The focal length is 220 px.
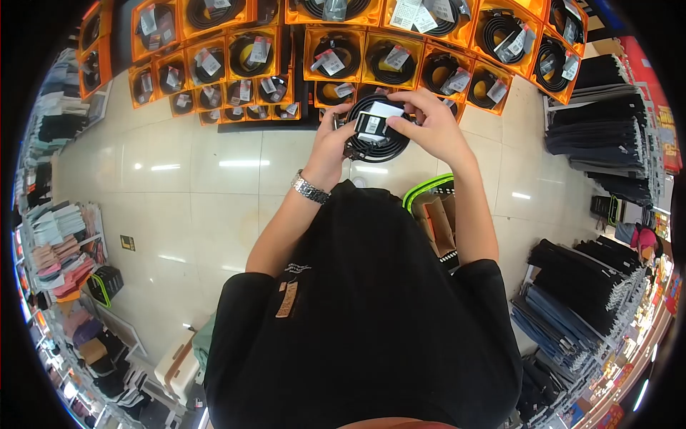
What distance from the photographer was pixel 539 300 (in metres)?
1.44

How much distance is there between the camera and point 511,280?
1859 mm

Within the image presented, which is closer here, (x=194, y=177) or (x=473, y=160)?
(x=473, y=160)

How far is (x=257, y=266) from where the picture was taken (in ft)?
1.16

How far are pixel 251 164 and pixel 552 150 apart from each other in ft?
8.66

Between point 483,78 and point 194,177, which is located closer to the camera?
point 483,78

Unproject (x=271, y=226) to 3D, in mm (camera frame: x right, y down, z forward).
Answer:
(-129, 5, 343)

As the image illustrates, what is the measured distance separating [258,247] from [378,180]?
1.24m

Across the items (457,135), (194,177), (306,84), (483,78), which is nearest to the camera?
(457,135)

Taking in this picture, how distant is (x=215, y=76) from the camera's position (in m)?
0.44

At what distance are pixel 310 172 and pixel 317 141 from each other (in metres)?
0.05

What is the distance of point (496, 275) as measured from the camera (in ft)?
1.04

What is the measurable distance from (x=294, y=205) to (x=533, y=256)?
2407 millimetres

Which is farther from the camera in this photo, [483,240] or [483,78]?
[483,78]

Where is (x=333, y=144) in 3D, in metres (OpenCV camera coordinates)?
(-0.025, -0.112, 0.301)

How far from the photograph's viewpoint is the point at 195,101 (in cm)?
66.8

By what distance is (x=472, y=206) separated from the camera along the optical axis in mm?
303

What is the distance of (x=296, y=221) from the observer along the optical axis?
0.34 metres

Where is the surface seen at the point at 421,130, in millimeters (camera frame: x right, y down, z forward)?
(94, -125, 269)

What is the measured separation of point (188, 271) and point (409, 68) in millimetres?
2063

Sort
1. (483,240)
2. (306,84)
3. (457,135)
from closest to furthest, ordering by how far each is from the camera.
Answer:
(457,135), (483,240), (306,84)

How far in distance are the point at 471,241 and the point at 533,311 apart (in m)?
2.11

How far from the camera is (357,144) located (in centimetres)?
32.7
